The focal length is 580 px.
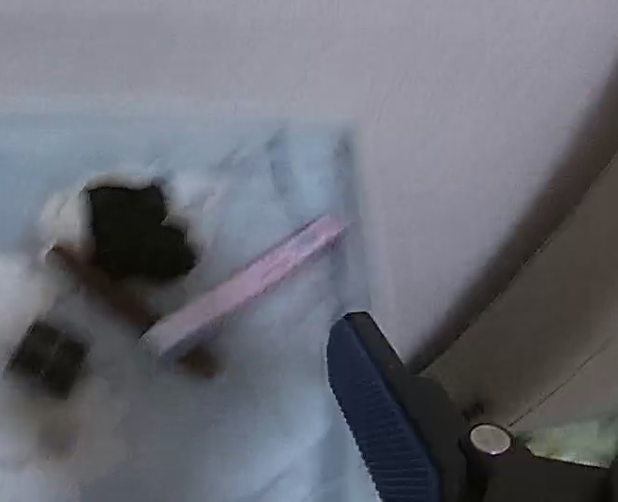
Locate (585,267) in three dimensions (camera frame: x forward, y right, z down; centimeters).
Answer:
(38.6, 20.3, 1.9)

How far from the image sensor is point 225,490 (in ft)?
0.844

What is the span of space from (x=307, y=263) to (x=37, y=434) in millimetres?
169

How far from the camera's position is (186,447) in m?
0.264

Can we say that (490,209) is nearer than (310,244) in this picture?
No

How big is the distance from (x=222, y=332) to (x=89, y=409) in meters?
0.078

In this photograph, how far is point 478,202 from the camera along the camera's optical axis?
1.439 ft

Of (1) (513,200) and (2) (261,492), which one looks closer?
(2) (261,492)

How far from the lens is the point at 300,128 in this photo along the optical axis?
34.7 cm

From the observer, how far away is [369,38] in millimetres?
306

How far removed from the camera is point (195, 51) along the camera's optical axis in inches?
11.82

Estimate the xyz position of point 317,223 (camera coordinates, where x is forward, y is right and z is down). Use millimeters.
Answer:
(334, 5, -15)

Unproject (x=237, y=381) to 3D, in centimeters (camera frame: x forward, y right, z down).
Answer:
(28.5, -3.3, 6.5)

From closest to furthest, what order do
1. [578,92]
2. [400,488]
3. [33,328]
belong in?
1. [400,488]
2. [33,328]
3. [578,92]

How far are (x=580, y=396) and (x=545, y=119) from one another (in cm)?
24.0

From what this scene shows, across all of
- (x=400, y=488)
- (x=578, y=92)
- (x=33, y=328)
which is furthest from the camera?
(x=578, y=92)

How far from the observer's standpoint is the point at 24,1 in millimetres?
259

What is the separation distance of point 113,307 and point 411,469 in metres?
0.233

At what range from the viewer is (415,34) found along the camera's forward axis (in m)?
0.308

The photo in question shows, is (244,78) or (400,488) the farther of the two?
(244,78)

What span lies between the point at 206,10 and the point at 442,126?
0.172 meters

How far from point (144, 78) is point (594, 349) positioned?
1.191ft

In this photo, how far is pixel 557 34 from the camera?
1.032 feet
